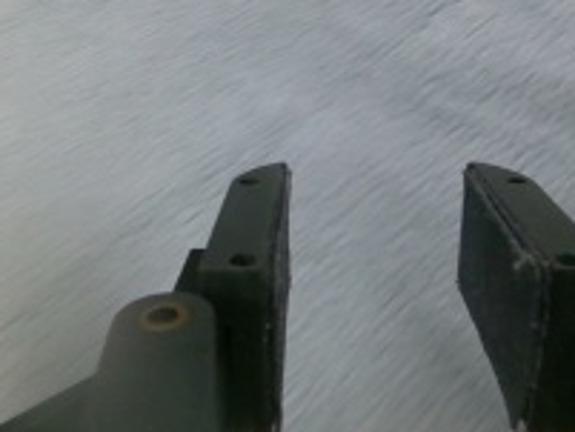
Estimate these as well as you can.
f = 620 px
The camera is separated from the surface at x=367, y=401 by 160 millimetres.
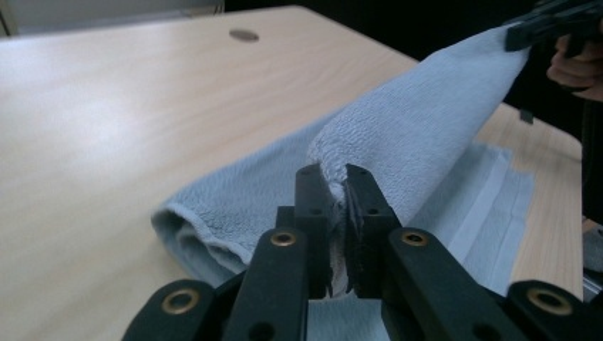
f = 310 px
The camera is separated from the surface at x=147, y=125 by 294 millimetres.
